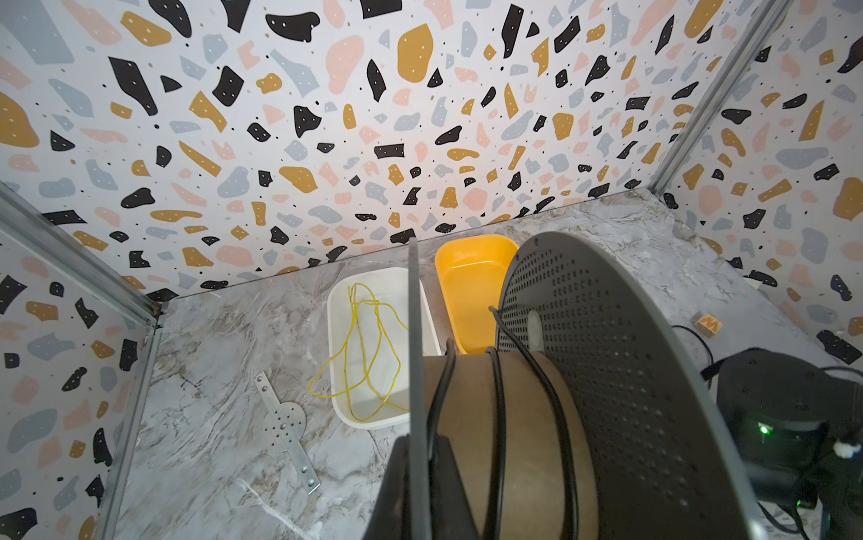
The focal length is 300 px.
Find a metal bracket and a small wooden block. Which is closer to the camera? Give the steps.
Metal bracket: at (286, 417), depth ≈ 46.5 cm
Small wooden block: at (708, 325), depth ≈ 52.9 cm
Comparison: 46.5 < 52.9
Closer to the camera: metal bracket
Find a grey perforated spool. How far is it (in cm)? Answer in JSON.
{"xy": [672, 484], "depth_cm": 7.5}
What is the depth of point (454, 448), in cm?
10.9
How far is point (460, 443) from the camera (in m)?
0.11
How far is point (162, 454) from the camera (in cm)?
44.4
